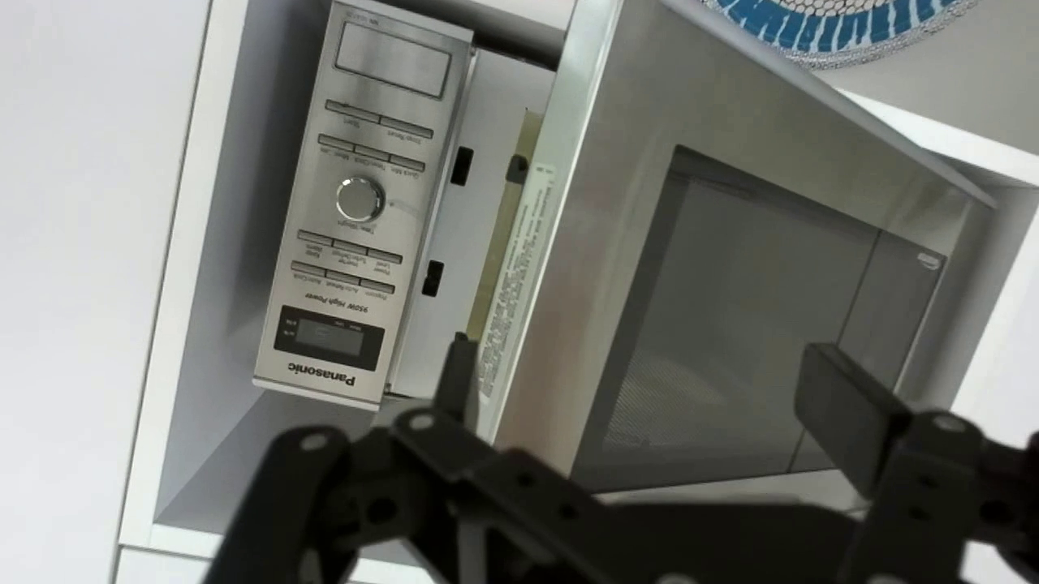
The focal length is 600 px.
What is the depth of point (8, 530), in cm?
39.5
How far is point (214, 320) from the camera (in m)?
0.414
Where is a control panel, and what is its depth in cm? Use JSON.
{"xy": [358, 202], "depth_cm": 36.7}
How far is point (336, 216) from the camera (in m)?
0.378
